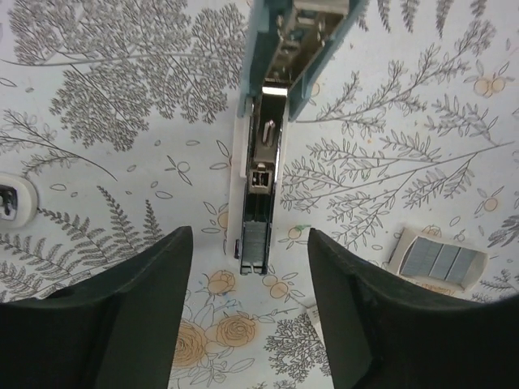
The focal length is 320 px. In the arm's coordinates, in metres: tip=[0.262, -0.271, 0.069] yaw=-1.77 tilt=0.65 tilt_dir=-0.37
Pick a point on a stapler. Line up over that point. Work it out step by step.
Stapler: at (262, 174)
Spot straight below the gripper: (245, 221)
Error right in the image ≈ 0.008 m
Error up in the image ≈ 0.026 m
Image right, in the arm's axes = (cos(yaw), sin(yaw)) = (cos(-1.77), sin(-1.77)) = (-0.198, -0.980)
Image up, in the arm's axes = (-sin(yaw), cos(yaw)) = (0.980, -0.198)
Move = error right · image right + error up · image up = 0.008 · (-0.198, -0.980) + 0.026 · (0.980, -0.198) = (0.024, -0.013) m
New position = tip + move = (0.262, -0.271) + (0.024, -0.013) = (0.286, -0.284) m
Distance to move = √(0.024² + (-0.013)²) = 0.027 m
Lined up before moving (within 0.02 m)? 0.027 ≥ 0.02, so no
